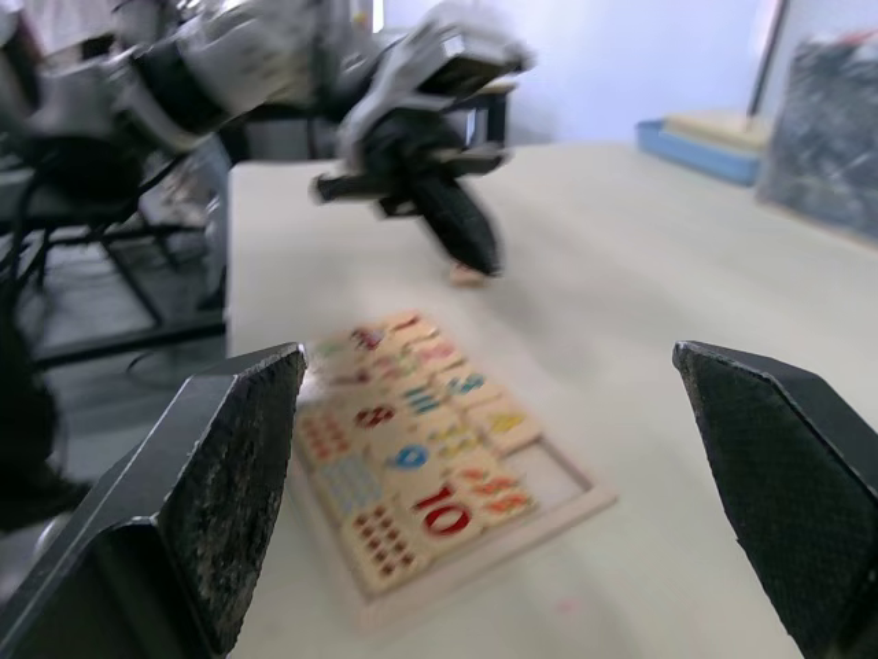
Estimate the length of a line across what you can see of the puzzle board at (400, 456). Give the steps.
Physical size ≈ 12.5 cm
Edges: (302, 510), (512, 396)
Apparent size = √((512 - 302)² + (510 - 396)²) = 239 px
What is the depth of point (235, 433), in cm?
7.0
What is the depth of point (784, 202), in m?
0.552
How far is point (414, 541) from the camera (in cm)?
22.2
